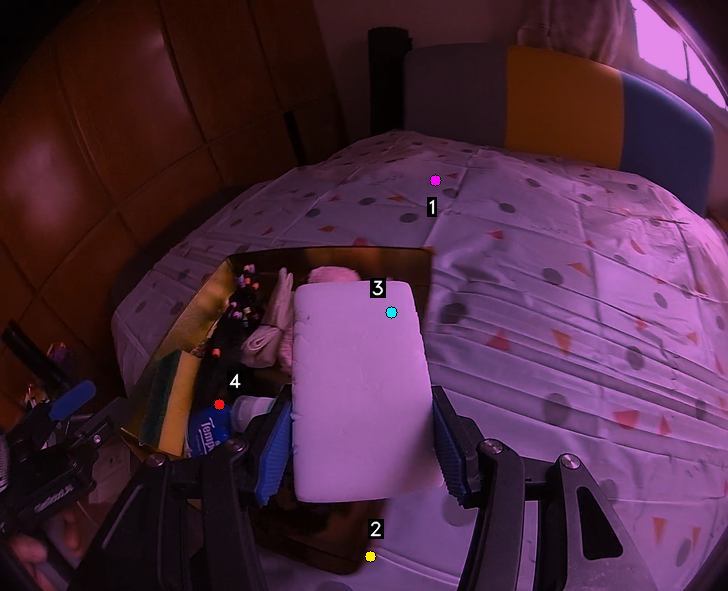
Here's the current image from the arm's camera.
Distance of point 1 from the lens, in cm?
about 46.9 cm
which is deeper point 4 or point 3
point 4
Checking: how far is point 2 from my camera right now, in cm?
about 14.4 cm
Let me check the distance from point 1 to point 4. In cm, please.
about 49.6 cm
